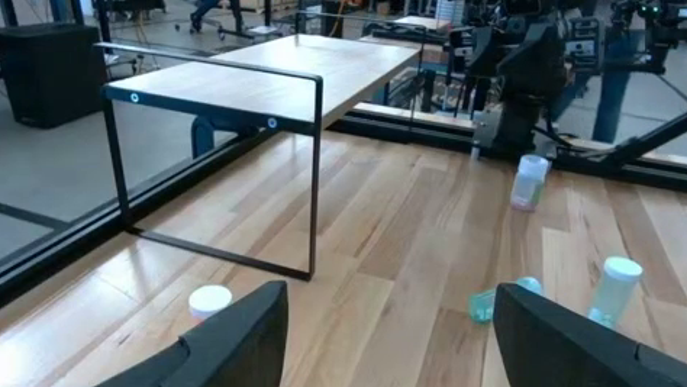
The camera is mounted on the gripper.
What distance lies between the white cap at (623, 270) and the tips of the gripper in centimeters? About 31.1 cm.
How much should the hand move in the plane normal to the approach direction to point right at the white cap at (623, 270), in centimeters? Right: 19.1 cm and down: 9.8 cm.
